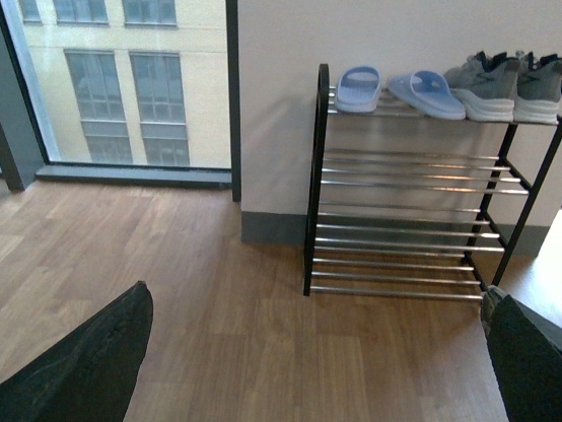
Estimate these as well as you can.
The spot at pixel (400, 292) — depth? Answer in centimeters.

102.2 centimeters

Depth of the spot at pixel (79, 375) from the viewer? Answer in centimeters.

6.9 centimeters

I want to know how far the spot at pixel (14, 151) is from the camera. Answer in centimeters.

152.4 centimeters

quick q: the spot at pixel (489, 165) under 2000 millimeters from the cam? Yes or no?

yes

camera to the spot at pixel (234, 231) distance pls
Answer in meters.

1.270 meters

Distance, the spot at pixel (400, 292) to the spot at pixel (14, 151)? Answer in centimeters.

147.7 centimeters

